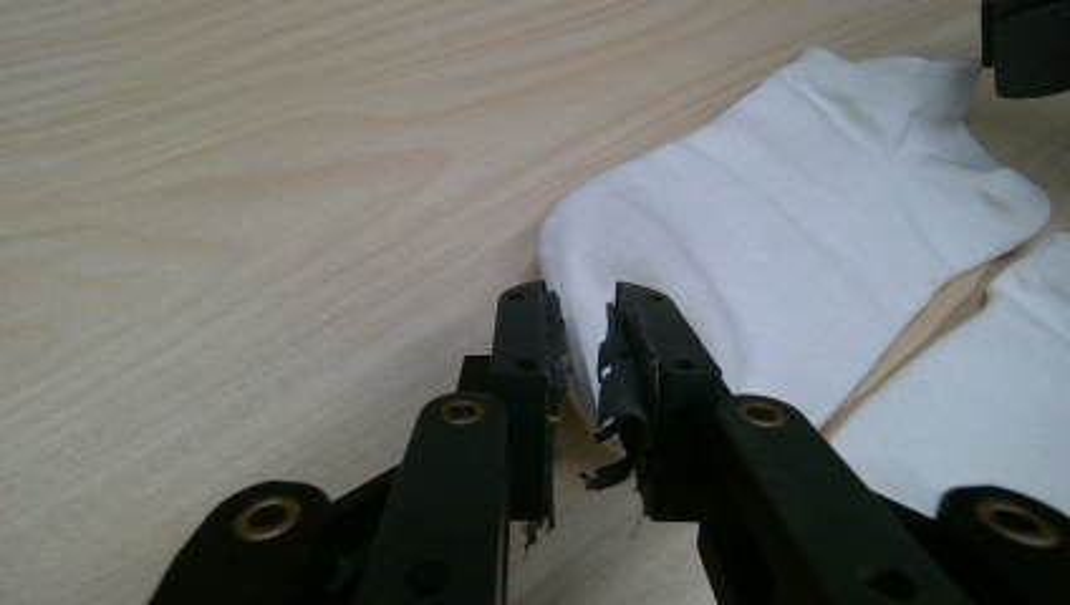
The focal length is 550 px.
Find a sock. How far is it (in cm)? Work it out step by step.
Position in the image: (796, 220)
Opposite edges: (712, 123), (863, 377)
Size in the image = √((863 − 712)² + (377 − 123)²) = 295 px
Real size ≈ 8.6 cm
Depth = focal length × real size ÷ size in the image = 550 × 8.6 ÷ 295 = 16.0 cm
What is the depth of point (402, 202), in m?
0.140
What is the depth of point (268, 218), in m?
0.131
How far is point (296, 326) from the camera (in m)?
0.121
